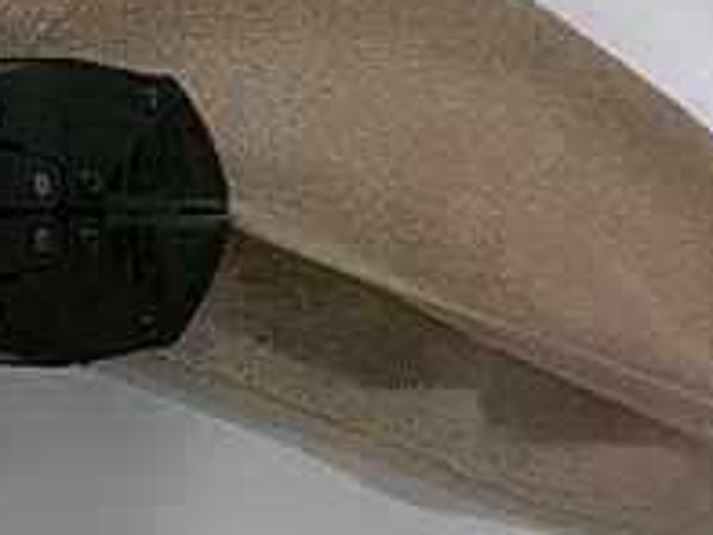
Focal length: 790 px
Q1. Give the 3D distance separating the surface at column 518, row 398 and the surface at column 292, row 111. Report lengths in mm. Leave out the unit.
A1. 117

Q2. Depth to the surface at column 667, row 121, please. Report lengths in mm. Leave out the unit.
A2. 305

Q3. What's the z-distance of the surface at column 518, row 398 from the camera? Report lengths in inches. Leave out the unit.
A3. 10.2

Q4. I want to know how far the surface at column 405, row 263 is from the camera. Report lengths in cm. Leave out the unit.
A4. 24.5

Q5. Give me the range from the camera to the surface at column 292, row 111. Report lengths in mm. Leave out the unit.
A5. 241

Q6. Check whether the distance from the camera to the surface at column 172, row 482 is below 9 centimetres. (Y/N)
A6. N

